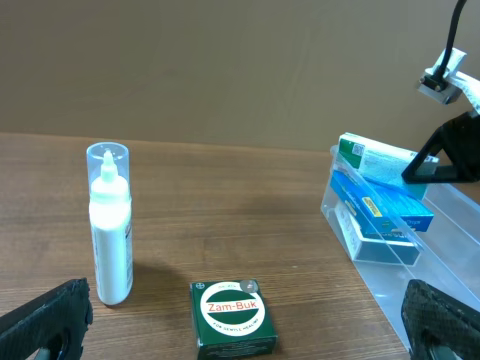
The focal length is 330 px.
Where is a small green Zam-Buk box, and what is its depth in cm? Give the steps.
Location: (235, 334)
Endpoints: (194, 323), (268, 314)
Size in the image = sqrt((268 - 194)^2 + (323 - 314)^2) = 75 px
Physical size: about 6.3 cm
Depth = focal length * physical size / size in the image = 330 * 6.3 / 75 = 27.7 cm
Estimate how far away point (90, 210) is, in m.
0.244
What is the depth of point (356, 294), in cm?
35.1
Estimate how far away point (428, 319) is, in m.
0.082
